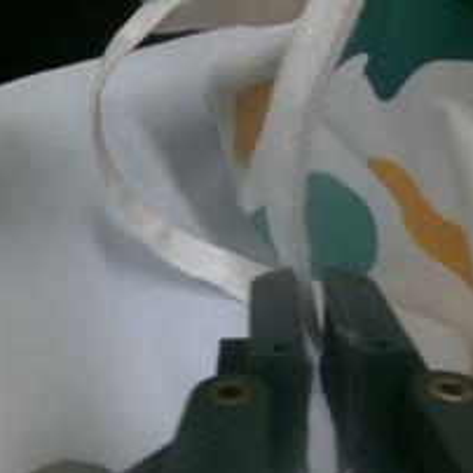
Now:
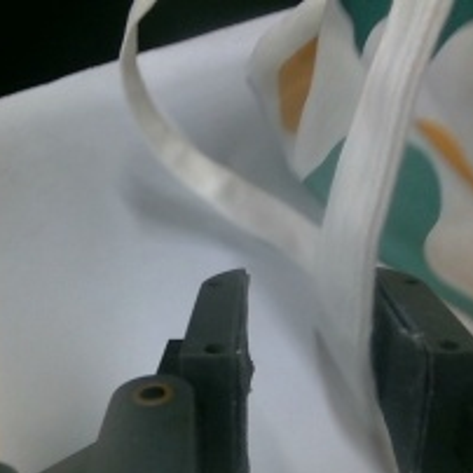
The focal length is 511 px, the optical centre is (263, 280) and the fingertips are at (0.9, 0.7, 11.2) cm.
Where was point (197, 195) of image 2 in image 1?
[138, 235]
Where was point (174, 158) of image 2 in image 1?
[117, 197]
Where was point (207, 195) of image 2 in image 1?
[145, 237]
